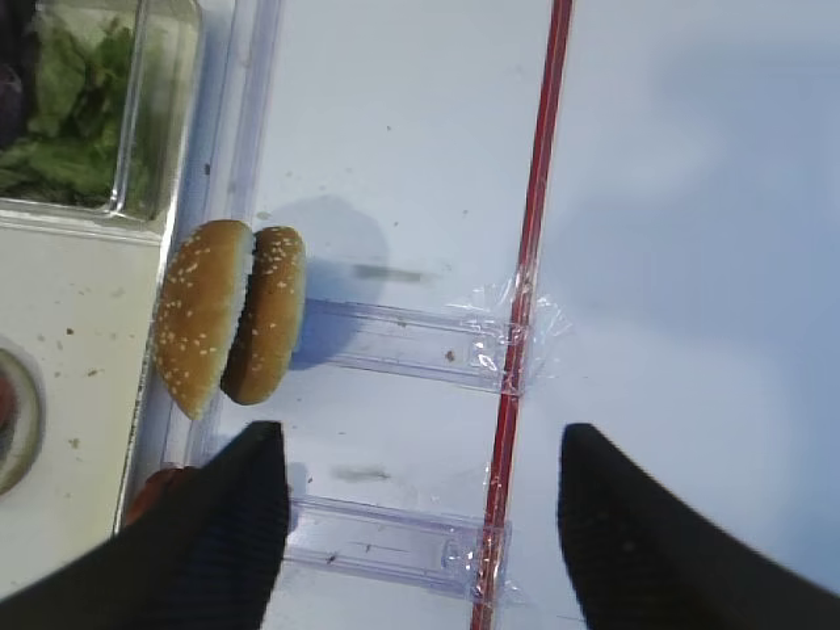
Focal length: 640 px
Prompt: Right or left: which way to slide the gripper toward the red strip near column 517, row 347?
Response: Right.

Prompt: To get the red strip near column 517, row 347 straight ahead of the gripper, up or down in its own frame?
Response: Down.

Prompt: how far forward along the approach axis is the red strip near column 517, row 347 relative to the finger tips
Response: 218 mm.

